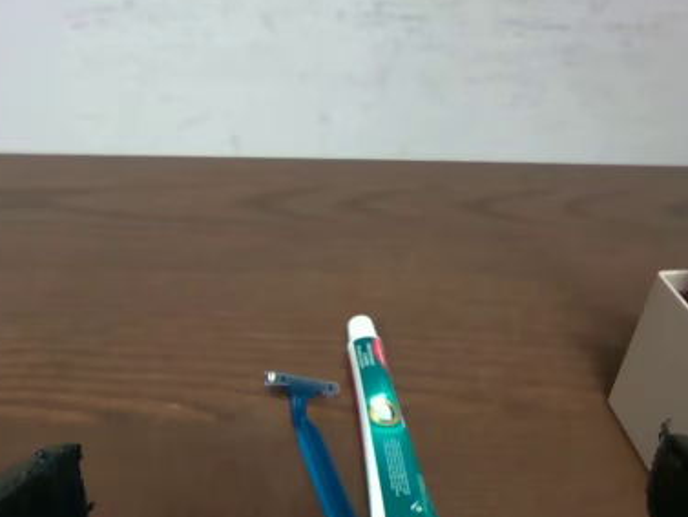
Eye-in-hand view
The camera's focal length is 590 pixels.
**Which is the closer of the two, point (30,424) or point (135,295)? Reply in plain English.**
Point (30,424).

**Does point (433,375) sit beyond the 60cm mark from the camera? (Y/N)**
N.

**How much distance separates the camera from point (198,435) (cm)? Reply in plain English.**
The camera is 30.8cm from point (198,435).

**what depth is point (400,287) at
Use cm. Reply in plain English.**
Roughly 42.8cm from the viewpoint.

**How much distance separates the camera from point (156,258) (cm)? Reply in plain English.**
Roughly 44.6cm.

**What distance separates point (336,397) from the camera (cm)? Reply in plain English.**
Somewhere near 33.4cm.

**distance from point (336,397) to point (400,287) (cm)? Reply in plain English.**
The distance is about 11.8cm.

